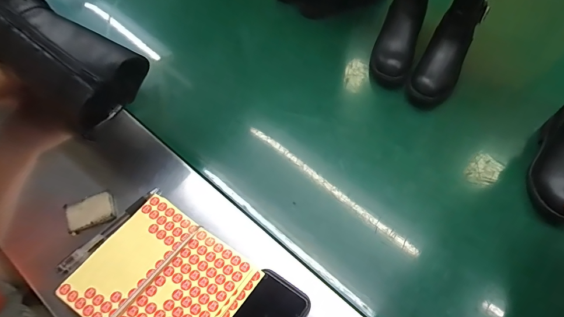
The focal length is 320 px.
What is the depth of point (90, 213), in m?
0.441
